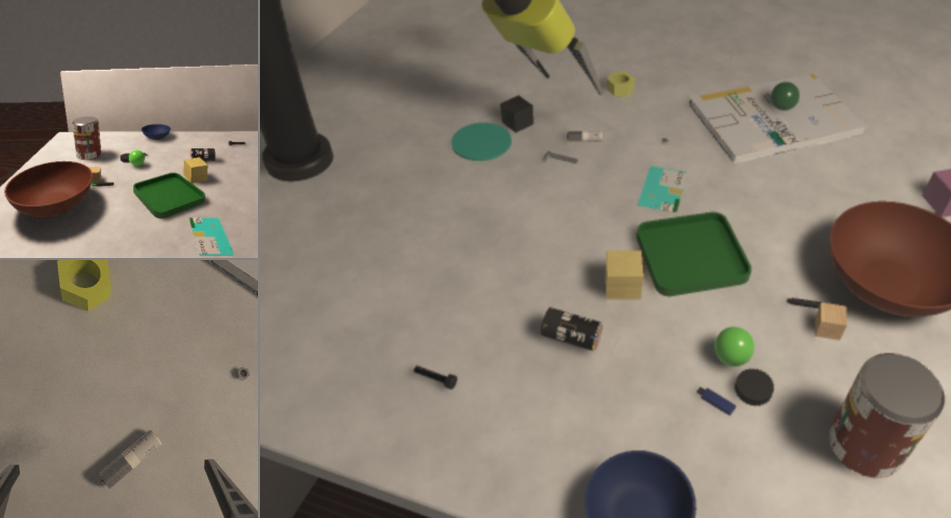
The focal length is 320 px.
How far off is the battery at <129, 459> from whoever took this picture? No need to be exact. 23 centimetres
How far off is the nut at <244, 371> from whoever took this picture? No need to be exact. 27 centimetres
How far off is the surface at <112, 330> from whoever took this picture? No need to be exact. 26 centimetres
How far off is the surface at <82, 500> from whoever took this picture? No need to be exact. 24 centimetres
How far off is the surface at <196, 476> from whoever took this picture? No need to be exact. 25 centimetres
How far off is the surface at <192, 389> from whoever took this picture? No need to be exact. 26 centimetres
